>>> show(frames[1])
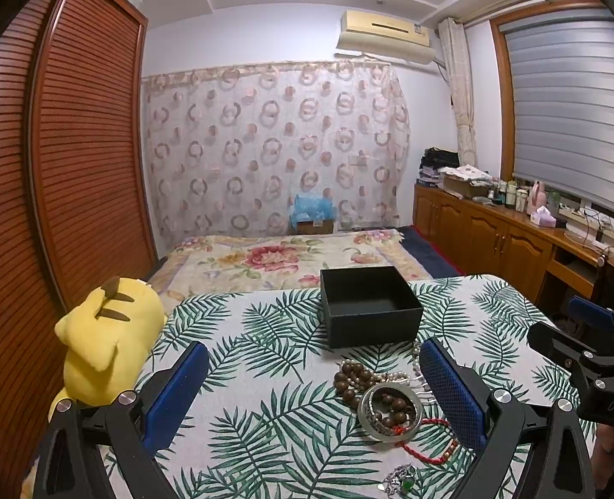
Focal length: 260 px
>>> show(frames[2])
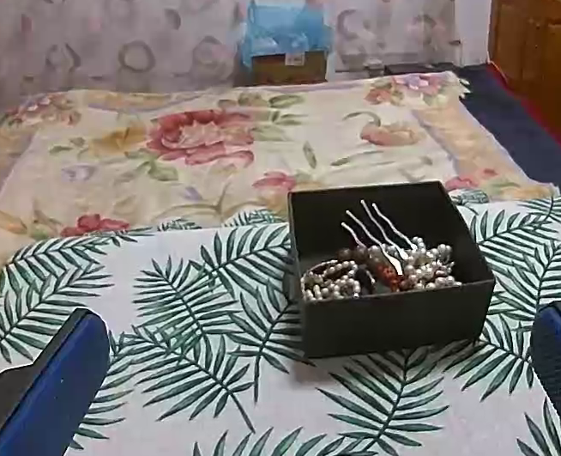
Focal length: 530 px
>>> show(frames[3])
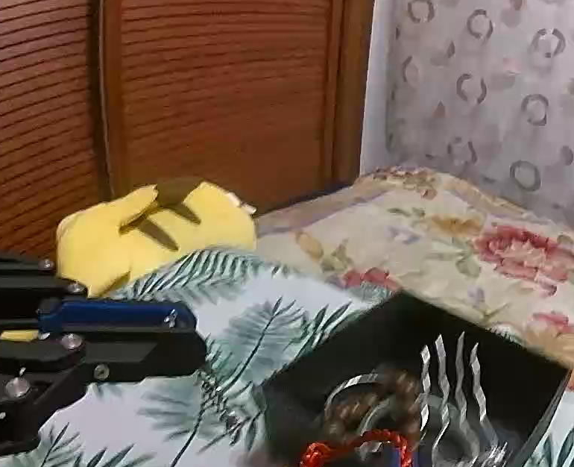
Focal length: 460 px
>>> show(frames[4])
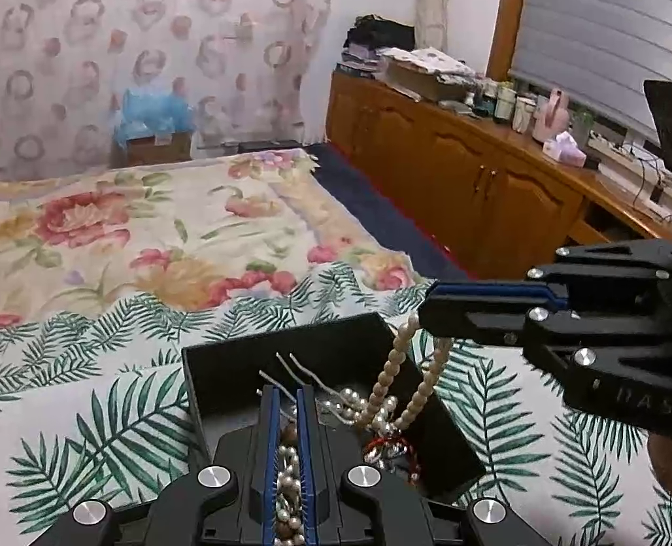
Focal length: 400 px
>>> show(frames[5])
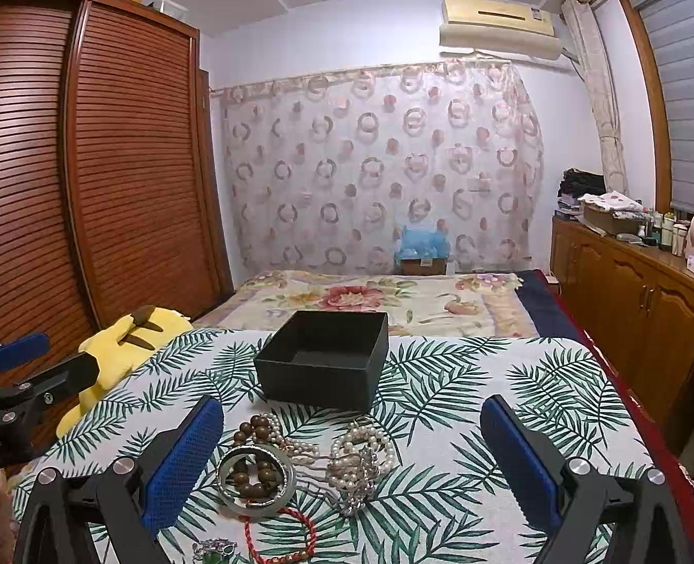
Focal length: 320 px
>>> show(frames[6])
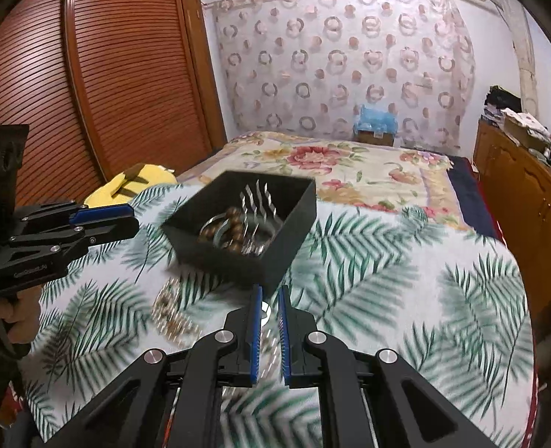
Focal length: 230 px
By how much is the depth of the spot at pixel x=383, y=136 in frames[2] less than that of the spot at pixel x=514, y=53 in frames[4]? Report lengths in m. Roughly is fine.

0.4

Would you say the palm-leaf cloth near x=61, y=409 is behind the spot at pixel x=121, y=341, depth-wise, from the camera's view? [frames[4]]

no

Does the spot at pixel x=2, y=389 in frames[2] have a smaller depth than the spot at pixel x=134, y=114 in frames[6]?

yes

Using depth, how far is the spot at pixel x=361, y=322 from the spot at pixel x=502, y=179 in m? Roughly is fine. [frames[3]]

2.0

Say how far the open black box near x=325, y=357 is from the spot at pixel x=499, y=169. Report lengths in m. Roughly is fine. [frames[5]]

2.0

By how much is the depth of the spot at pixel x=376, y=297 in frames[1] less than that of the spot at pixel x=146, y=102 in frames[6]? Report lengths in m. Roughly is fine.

0.4

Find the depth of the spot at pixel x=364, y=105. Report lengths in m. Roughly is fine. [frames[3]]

2.3

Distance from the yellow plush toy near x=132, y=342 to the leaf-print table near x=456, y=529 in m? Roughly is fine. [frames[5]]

0.8

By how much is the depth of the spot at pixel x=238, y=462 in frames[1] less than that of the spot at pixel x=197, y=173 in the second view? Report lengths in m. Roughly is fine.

1.0

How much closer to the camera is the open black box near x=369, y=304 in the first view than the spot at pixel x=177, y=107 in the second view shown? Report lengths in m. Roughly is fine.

1.0

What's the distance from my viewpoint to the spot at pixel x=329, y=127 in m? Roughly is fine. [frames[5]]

2.0

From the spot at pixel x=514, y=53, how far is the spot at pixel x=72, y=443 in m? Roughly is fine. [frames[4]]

2.1

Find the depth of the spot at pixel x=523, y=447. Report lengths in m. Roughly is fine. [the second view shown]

0.3

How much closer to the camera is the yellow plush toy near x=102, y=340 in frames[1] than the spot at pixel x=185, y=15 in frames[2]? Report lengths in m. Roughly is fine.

1.6

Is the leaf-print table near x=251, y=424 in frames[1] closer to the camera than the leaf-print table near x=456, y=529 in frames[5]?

no

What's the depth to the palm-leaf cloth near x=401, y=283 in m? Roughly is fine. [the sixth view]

0.2

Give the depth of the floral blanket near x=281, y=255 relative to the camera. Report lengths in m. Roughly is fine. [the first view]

1.3

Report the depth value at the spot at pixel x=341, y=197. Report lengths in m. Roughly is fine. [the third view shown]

1.3

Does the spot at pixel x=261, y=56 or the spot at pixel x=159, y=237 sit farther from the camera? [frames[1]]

spot at pixel x=159, y=237

